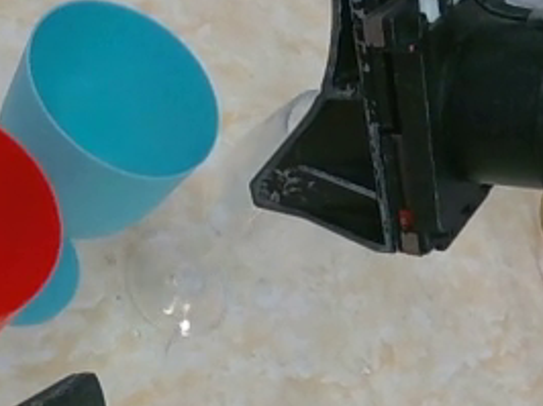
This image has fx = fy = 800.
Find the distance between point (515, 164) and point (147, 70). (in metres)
I'd say 0.182 m.
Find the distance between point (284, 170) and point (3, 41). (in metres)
I'd say 0.273 m.
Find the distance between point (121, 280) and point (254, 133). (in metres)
I'd say 0.170 m.
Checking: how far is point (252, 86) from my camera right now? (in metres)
About 0.623 m from the camera.
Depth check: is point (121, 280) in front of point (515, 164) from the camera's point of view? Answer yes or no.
no
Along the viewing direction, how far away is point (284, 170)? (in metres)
Close to 0.326 m.
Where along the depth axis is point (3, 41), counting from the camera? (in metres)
Somewhere near 0.521 m.
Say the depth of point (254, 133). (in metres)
0.594 m or so.
